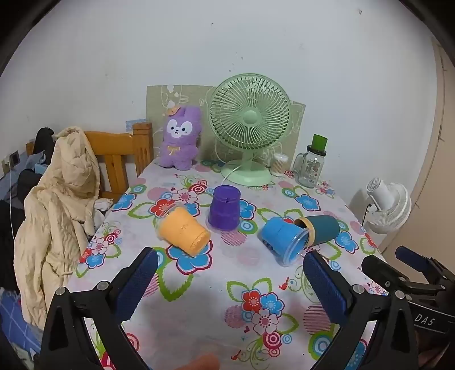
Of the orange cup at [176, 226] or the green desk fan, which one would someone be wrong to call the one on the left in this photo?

The green desk fan

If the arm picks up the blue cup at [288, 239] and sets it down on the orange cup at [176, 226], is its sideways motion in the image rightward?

No

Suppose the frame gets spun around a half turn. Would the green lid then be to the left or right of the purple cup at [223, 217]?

Left

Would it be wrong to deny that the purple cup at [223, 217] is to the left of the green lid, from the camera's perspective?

Yes

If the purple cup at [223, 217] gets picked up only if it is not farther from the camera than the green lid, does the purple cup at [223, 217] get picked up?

Yes

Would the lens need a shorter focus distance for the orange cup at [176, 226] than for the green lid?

Yes

